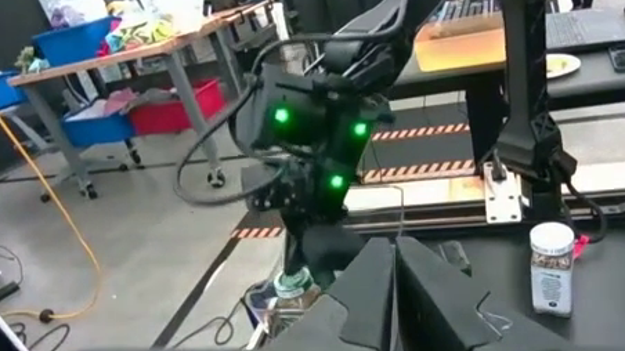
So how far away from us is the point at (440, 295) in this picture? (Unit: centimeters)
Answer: Around 7.2 cm
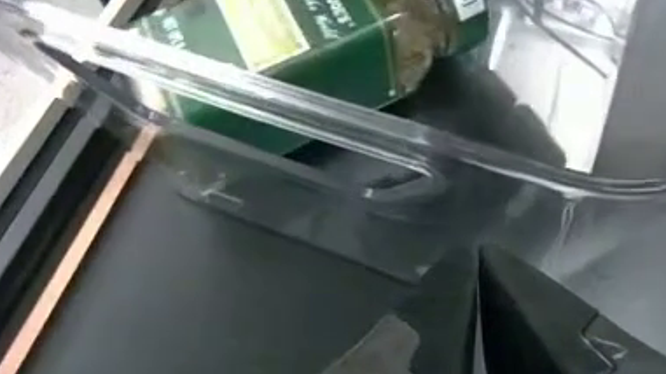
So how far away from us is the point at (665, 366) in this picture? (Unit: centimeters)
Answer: Around 5.7 cm
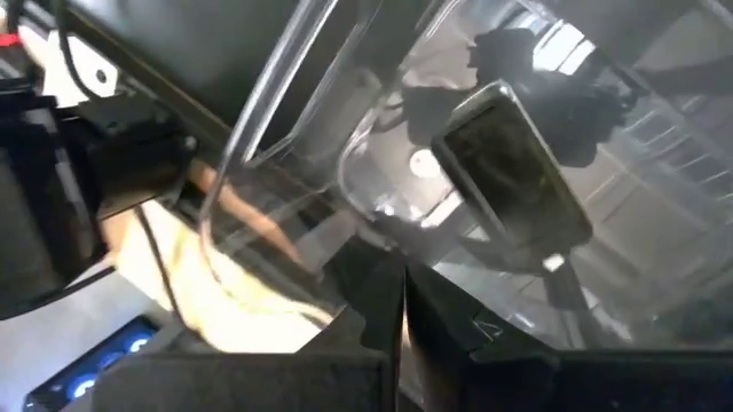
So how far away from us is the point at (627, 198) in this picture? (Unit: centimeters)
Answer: Around 19.2 cm
